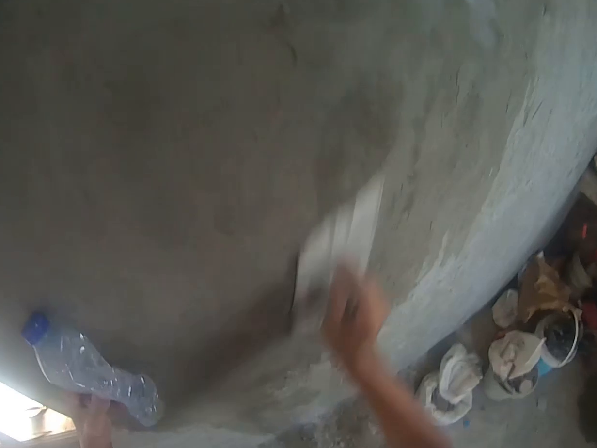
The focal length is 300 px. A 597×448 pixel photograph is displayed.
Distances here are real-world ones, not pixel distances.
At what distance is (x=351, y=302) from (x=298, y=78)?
229 mm

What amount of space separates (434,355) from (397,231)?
1259 millimetres

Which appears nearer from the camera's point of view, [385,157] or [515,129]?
[385,157]

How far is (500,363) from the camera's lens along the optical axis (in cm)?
107.0

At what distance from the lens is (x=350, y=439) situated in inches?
43.50

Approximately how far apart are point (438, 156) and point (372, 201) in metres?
0.105

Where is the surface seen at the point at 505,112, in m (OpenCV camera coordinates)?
(0.291, -0.165, 0.329)

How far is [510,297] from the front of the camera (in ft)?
4.684

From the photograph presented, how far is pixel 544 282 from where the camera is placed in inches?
48.33

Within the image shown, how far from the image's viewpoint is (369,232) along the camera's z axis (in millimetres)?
338

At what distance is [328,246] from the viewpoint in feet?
1.038

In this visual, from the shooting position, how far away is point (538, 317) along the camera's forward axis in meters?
1.172

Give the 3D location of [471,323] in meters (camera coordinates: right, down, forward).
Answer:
(1.033, 0.576, 1.486)

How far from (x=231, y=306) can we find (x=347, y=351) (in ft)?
0.474

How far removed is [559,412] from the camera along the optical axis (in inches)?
37.02

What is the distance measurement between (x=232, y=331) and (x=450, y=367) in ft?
4.355

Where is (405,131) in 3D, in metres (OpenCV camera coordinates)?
(0.104, -0.092, 0.271)

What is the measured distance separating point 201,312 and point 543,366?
162.4 cm

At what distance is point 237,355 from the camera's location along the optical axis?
1.218 feet
